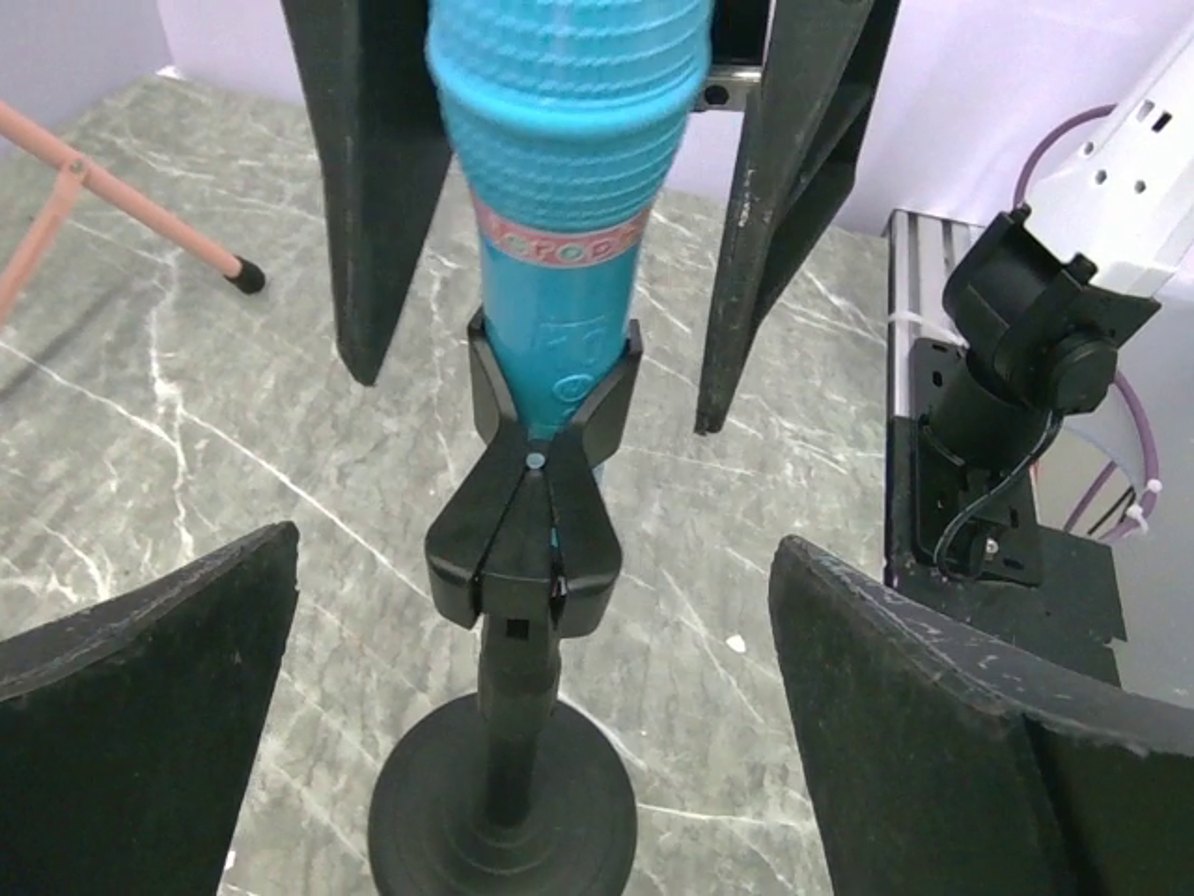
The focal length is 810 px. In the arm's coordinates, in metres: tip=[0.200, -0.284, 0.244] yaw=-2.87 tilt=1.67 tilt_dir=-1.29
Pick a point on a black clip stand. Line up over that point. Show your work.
Black clip stand: pixel (504, 816)
Where the gripper would land: (529, 590)
Gap right in the image ≈ -0.005 m
Gap up in the image ≈ 0.026 m (measured parallel to the ground, though from here the point appears below the landing spot)
Image right, in the arm's axes = (cos(yaw), sin(yaw)) = (cos(-2.87), sin(-2.87)) = (-0.963, -0.268)
Image up, in the arm's axes = (-sin(yaw), cos(yaw)) = (0.268, -0.963)
Move = gap right × image right + gap up × image up = -0.005 × (-0.963, -0.268) + 0.026 × (0.268, -0.963) = (0.012, -0.024) m
Goal = tip + move = (0.200, -0.284) + (0.012, -0.024) = (0.212, -0.308) m
Length of the move = √(0.012² + (-0.024)²) = 0.027 m
Lined up already (within 0.02 m)? 0.027 ≥ 0.02, so no
